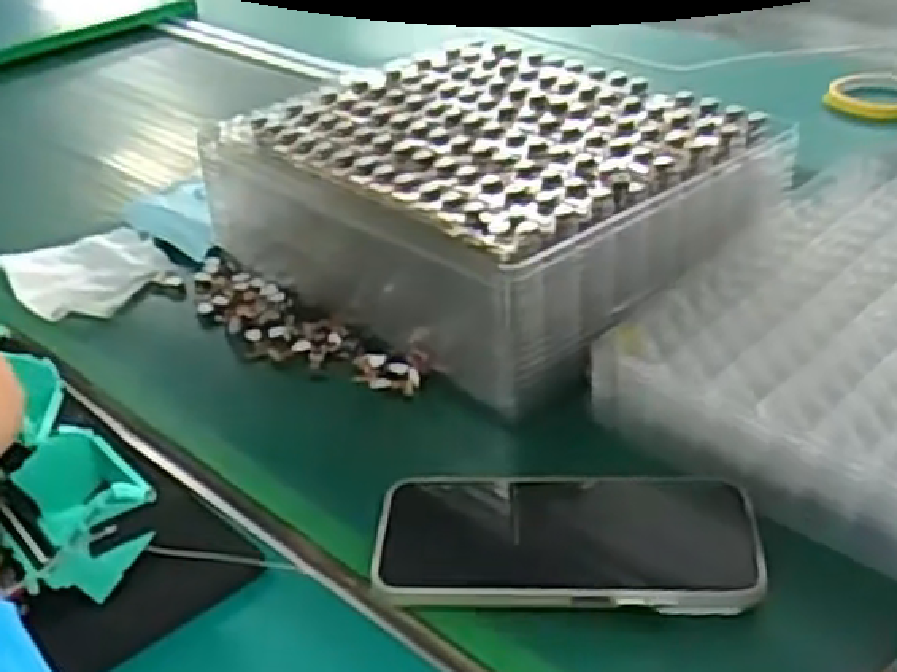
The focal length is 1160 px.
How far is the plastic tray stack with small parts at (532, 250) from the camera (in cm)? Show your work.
Edges: (202, 174), (793, 174)
Physical span ≈ 36.1 cm
Span in pixels = 793 - 202 = 591 px
Distance from the camera = focal length * physical span / span in pixels = 1160 * 36.1 / 591 = 70.9 cm
